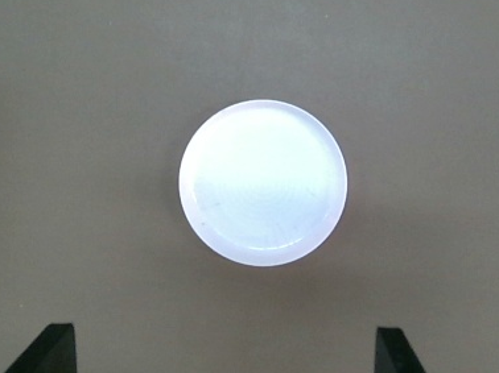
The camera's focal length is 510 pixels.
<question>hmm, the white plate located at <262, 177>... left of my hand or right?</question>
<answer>Right, judging by the image.</answer>
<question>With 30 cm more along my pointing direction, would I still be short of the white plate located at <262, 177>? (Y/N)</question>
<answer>Y</answer>
